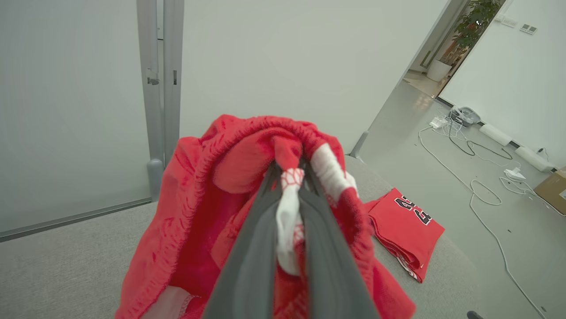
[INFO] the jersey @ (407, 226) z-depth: 0.5 m.
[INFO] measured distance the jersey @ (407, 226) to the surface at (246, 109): 0.5 m.
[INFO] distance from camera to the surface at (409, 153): 1.7 m.
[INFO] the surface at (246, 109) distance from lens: 0.7 m.
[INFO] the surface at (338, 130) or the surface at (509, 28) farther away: The surface at (509, 28).
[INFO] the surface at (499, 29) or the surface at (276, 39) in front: The surface at (276, 39).
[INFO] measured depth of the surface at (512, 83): 2.5 m.
